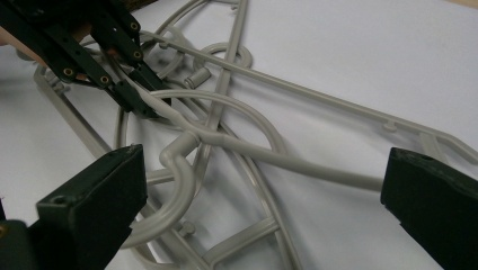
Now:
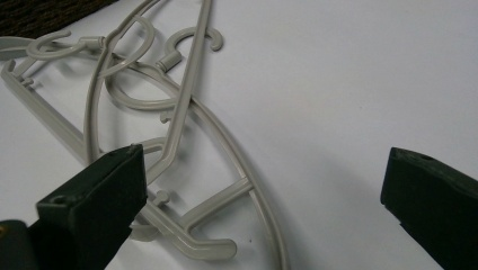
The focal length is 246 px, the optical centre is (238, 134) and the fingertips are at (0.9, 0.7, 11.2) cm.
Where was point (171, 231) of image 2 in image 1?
[197, 266]
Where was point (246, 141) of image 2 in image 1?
[273, 176]
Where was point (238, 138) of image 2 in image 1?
[266, 172]
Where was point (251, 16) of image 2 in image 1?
[282, 35]
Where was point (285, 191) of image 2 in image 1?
[311, 235]
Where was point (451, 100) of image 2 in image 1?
out of view
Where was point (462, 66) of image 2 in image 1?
out of view
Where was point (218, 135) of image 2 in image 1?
[246, 167]
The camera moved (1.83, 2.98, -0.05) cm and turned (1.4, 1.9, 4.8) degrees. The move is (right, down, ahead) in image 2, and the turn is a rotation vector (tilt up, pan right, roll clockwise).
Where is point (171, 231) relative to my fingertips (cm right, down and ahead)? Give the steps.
Match in image 1: (197, 266)
Lens distortion: small
Without the rotation = (197, 266) rotated by (-1.4, -1.9, -4.8) degrees = (200, 278)
Shift in y = 278 - 231 = 47 px
Pixels from centre = 278 - 134 = 144 px
Depth = (focal length * move down - pixels from centre * move ahead) / shift = (246 * 2.98 - 144 * (-0.05)) / 47 = (733.08 - (-7.2)) / 47 = 740.28 / 47 = 15.8 cm
Right of the camera = (x - centre x) * depth / focal length = (171 - 238) * 15.8 / 246 = -4.3 cm
Down from the camera = (y - centre y) * depth / focal length = (231 - 134) * 15.8 / 246 = 6.2 cm
From the fingertips = (right, down, depth) - fingertips = (-4.3, 6.2, 15.8) - (0.9, 0.7, 11.2) = (-5.2, 5.5, 4.6) cm
Between the fingers? no
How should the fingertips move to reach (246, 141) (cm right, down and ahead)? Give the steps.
Match in image 1: (273, 176)
Lens distortion: small
Without the rotation = (273, 176) rotated by (-1.4, -1.9, -4.8) degrees = (268, 179)
Shift in y = 179 - 141 = 38 px
Pixels from centre = 179 - 134 = 45 px
Depth = (focal length * move down - pixels from centre * move ahead) / shift = (246 * 2.98 - 45 * (-0.05)) / 38 = (733.08 - (-2.25)) / 38 = 735.33 / 38 = 19.4 cm
Right of the camera = (x - centre x) * depth / focal length = (246 - 238) * 19.4 / 246 = 0.6 cm
Down from the camera = (y - centre y) * depth / focal length = (141 - 134) * 19.4 / 246 = 0.6 cm
From the fingertips = (right, down, depth) - fingertips = (0.6, 0.6, 19.4) - (0.9, 0.7, 11.2) = (-0.3, -0.1, 8.2) cm
Between the fingers? no
